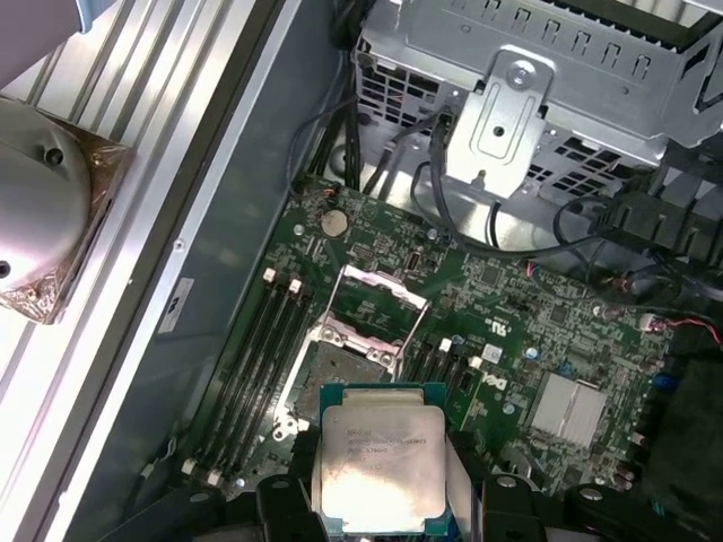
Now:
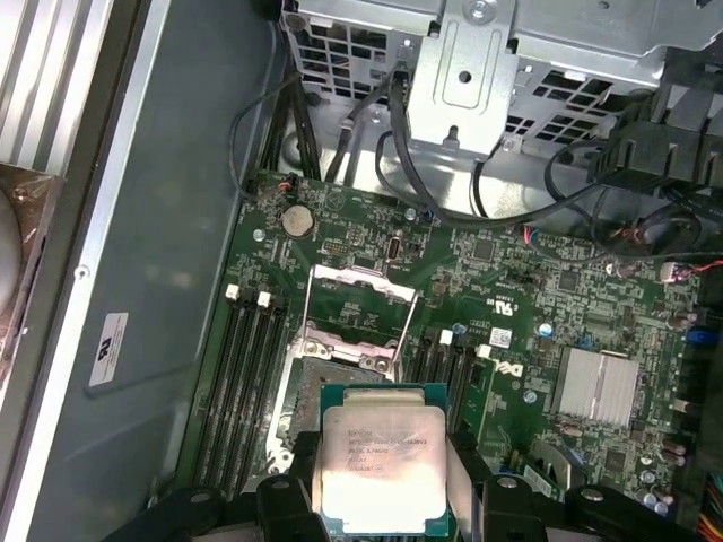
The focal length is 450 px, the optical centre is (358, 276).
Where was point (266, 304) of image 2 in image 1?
[296, 290]
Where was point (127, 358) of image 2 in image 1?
[184, 316]
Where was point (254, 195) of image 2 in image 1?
[300, 195]
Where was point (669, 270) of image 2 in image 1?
[647, 320]
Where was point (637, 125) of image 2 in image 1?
[636, 195]
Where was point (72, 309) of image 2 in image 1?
[168, 271]
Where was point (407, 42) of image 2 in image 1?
[455, 92]
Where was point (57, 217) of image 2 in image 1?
[167, 198]
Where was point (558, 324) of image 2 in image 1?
[544, 351]
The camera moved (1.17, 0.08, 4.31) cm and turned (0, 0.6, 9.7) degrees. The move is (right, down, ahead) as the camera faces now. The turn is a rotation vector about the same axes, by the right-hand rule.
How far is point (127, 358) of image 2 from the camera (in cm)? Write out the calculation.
Same point in image 1: (184, 316)
Lens distortion: small
With the camera's turn undone = (184, 316) rotated by (0, -0.6, -9.7) degrees = (188, 345)
Parallax in x = 188 - 127 = 61 px
Pixels from centre = 188 - 358 = -170 px
Depth = (focal length × move right - pixels from centre × move ahead) / parallax = (450 × 1.17 - (-170) × 4.31) / 61 = (526.5 - (-732.7)) / 61 = 1259.2 / 61 = 20.6 cm
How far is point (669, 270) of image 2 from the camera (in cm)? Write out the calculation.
Same point in image 1: (647, 320)
Lens distortion: small
With the camera's turn undone = (647, 320) rotated by (0, -0.6, -9.7) degrees = (644, 271)
Parallax in x = 644 - 669 = -25 px
Pixels from centre = 644 - 358 = 286 px
Depth = (focal length × move right - pixels from centre × move ahead) / parallax = (450 × 1.17 - 286 × 4.31) / (-25) = (526.5 - 1232.66) / (-25) = -706.16 / (-25) = 28.2 cm
